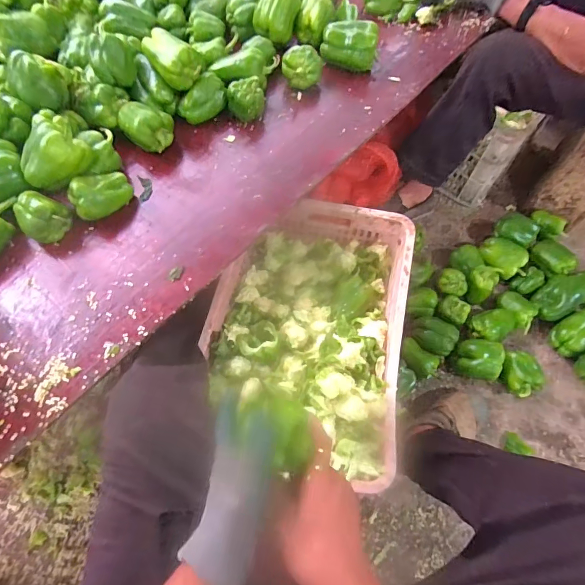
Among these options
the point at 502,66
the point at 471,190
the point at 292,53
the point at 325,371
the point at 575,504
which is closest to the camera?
the point at 575,504

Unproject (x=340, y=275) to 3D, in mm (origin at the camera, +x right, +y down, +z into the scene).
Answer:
(103, -38, 843)

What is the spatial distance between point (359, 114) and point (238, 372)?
59.3 cm

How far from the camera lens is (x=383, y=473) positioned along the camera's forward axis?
0.591 m

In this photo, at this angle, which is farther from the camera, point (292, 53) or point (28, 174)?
point (292, 53)

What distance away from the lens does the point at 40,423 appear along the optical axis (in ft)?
1.735

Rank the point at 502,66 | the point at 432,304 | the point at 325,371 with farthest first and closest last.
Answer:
1. the point at 432,304
2. the point at 502,66
3. the point at 325,371

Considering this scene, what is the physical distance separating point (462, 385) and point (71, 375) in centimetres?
81.5

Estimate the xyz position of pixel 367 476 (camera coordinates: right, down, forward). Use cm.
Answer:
(11.4, 27.9, 59.1)

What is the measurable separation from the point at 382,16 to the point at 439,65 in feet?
0.760

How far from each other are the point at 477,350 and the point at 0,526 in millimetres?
1066

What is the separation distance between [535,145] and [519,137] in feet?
1.347

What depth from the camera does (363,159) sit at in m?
0.938

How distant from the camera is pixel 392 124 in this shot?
3.213 ft

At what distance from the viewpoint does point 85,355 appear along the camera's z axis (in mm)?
569

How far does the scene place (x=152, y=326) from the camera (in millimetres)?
601

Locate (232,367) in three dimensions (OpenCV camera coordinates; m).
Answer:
(-0.106, 0.132, 0.682)

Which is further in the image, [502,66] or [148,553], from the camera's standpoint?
[502,66]

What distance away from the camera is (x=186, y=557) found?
351 mm

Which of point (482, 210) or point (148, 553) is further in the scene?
point (482, 210)

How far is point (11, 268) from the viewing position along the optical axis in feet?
2.116

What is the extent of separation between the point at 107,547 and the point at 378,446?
1.274 ft

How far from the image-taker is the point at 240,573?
34.6 cm
